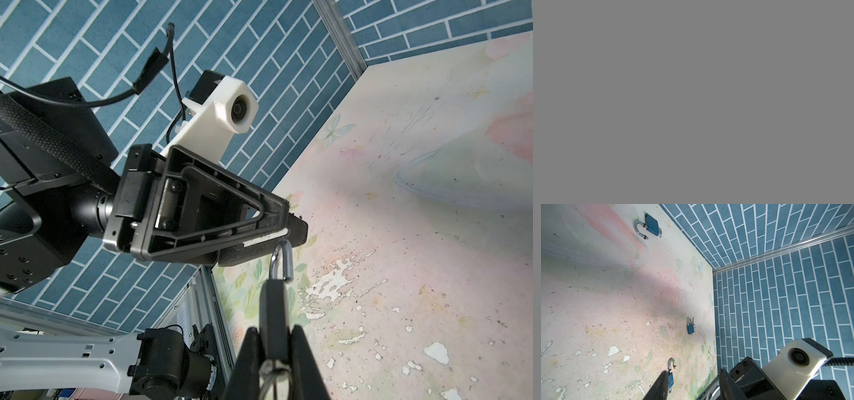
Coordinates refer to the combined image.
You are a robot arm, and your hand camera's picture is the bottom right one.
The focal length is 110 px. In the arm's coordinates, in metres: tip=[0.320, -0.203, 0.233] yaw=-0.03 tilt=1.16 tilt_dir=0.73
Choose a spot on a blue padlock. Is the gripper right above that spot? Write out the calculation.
Blue padlock: at (651, 225)
Spot straight below the gripper: (589, 355)
Offset right in the picture: about 0.089 m
Offset up in the picture: about 0.348 m
Picture right, in the arm's axes = (cos(yaw), sin(yaw)) = (cos(-0.03), sin(-0.03)) = (1.000, -0.030)
Picture up, in the arm's axes = (-sin(yaw), cos(yaw)) = (0.030, 1.000)
Move = offset right * picture right + offset up * picture up = 0.089 * (1.000, -0.030) + 0.348 * (0.030, 1.000) = (0.099, 0.345) m
Target = tip + move = (0.320, -0.203) + (0.099, 0.345) = (0.419, 0.142) m
Distance to move = sqrt(0.099^2 + 0.345^2) = 0.359 m
Lined up (within 0.02 m)? 0.359 >= 0.02, so no
